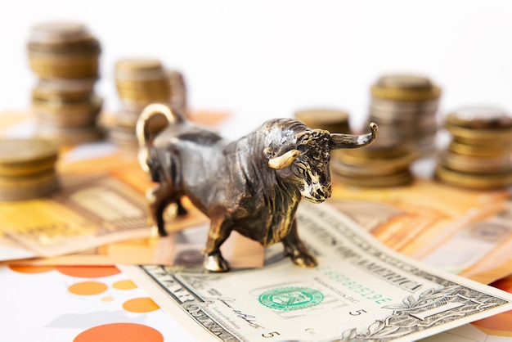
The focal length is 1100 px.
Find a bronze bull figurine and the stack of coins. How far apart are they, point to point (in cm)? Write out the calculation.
Bronze bull figurine: at (241, 177), depth ≈ 27.3 cm
Stack of coins: at (65, 81), depth ≈ 39.2 cm
Gap across the image ≈ 7.3 cm
Depth gap = 39.2 − 27.3 = 11.9 cm
Distance = √(gap across the image² + depth gap²) = √(7.3² + 11.9²) = 14.0 cm
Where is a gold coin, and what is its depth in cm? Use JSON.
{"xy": [69, 106], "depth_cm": 39.6}
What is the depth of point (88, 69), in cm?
39.5
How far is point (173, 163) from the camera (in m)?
0.296
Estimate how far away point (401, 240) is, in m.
0.308
